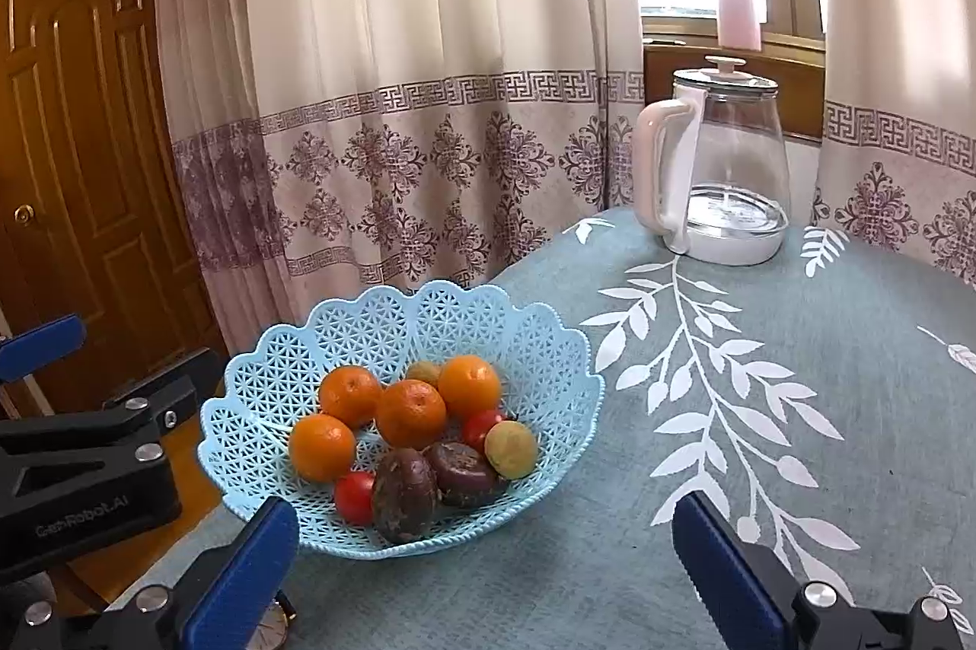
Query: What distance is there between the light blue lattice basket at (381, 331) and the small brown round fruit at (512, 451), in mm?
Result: 150 mm
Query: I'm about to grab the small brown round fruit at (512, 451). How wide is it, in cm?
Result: 2.9 cm
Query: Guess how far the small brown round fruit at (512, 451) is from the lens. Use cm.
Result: 22.6 cm
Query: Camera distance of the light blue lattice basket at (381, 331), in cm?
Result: 32.9 cm
